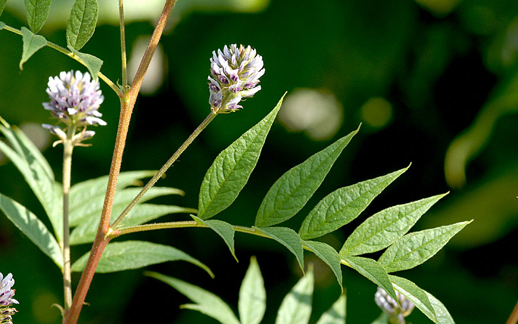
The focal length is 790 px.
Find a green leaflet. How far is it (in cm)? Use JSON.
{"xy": [135, 257], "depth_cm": 31.5}
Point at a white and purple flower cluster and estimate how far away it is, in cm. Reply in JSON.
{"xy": [74, 103], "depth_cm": 28.1}
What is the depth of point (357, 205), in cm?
26.0
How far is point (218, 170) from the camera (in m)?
0.26
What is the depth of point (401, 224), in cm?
26.2
